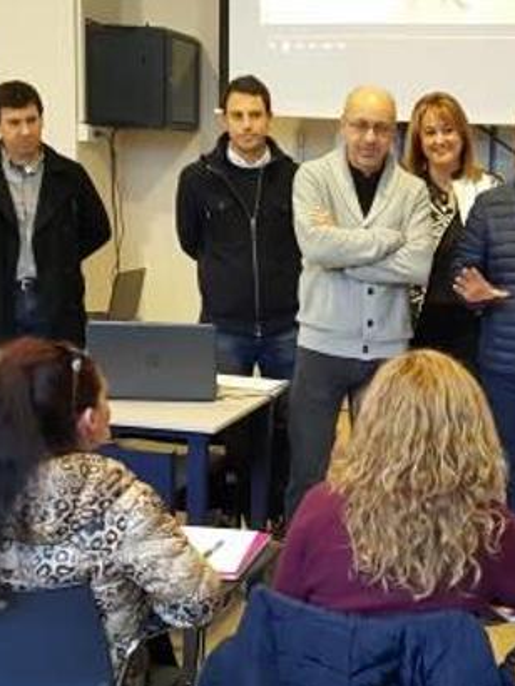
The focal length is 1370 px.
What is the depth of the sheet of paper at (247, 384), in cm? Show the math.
Opposite edges: (216, 383), (287, 385)
Real size ≈ 20.8 cm
Apparent size = √((287 - 216)² + (385 - 383)²) = 71 px
Distance from the camera = focal length × real size / apparent size = 1370 × 20.8 / 71 = 401.4 cm
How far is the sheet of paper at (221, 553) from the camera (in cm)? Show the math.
Opposite edges: (183, 532), (270, 538)
Real size ≈ 17.6 cm
Apparent size = √((270 - 183)² + (538 - 532)²) = 87 px
Distance from the camera = focal length × real size / apparent size = 1370 × 17.6 / 87 = 277.1 cm
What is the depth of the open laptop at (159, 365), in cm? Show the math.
Opposite edges: (85, 348), (216, 352)
Real size ≈ 35.8 cm
Apparent size = √((216 - 85)² + (352 - 348)²) = 131 px
Distance from the camera = focal length × real size / apparent size = 1370 × 35.8 / 131 = 374.4 cm
